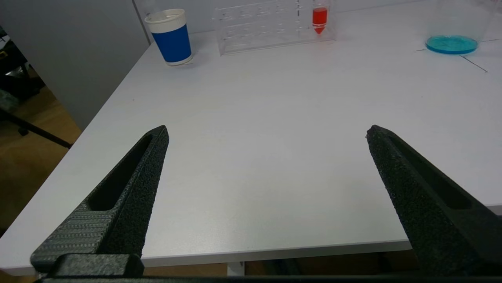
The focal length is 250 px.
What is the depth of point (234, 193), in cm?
26.2
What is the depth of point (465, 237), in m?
0.064
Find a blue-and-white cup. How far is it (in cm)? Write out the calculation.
Position in the image: (166, 22)
Edge pixels: (155, 40), (188, 34)
Size in pixels = √((188 − 155)² + (40 − 34)²) = 34 px
Physical size ≈ 6.4 cm
Depth = focal length × physical size / size in pixels = 250 × 6.4 / 34 = 47.1 cm
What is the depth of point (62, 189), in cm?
30.4
